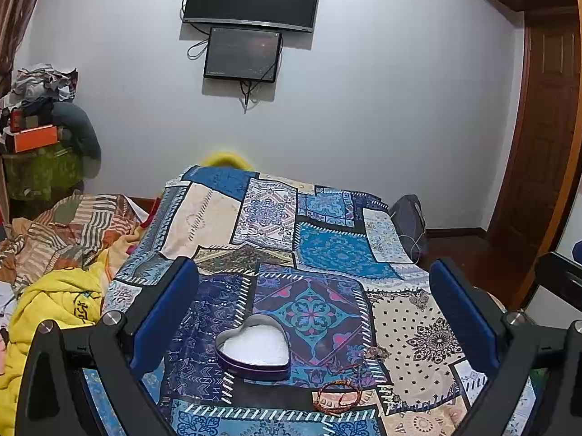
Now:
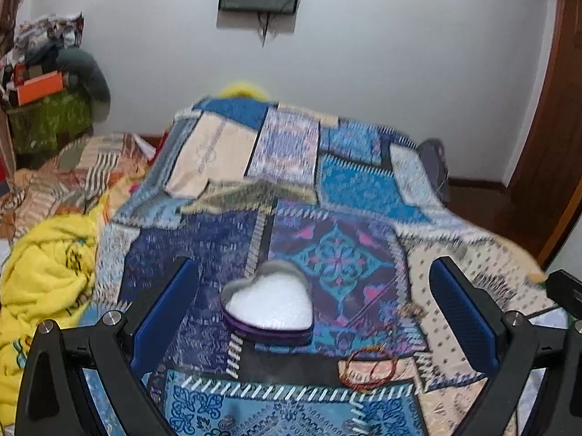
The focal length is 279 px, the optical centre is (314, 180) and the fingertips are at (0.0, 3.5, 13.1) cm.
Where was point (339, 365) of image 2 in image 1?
[313, 395]
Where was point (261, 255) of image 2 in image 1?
[247, 311]
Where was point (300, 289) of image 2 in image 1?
[279, 337]
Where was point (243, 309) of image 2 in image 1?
[233, 352]
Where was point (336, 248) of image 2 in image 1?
[309, 304]
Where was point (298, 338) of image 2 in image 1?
[279, 373]
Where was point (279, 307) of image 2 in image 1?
[262, 350]
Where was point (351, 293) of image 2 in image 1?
[322, 340]
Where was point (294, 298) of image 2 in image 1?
[275, 344]
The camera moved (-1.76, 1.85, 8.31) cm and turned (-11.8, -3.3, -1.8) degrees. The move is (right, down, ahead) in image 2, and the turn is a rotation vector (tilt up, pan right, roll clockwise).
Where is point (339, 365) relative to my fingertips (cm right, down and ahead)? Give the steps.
Match in image 1: (313, 395)
Lens distortion: too large to triangulate
Estimated depth ≈ 23.5 cm
Right of the camera ≈ 2.5 cm
Down from the camera ≈ 18.7 cm
From the fingertips = (right, down, depth) - fingertips = (2.5, 18.7, 23.5) - (0.0, 3.5, 13.1) = (2.5, 15.2, 10.4) cm
If I closed now, would that point be between the fingertips? no
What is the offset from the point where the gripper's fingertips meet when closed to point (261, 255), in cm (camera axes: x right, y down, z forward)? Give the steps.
Match in image 1: (247, 311)
Lens distortion: too large to triangulate
Estimated depth ≈ 35.0 cm
Right of the camera ≈ -6.9 cm
Down from the camera ≈ 9.8 cm
From the fingertips = (right, down, depth) - fingertips = (-6.9, 9.8, 35.0) - (0.0, 3.5, 13.1) = (-6.9, 6.3, 21.9) cm
If I closed now, would that point be between the fingertips? no
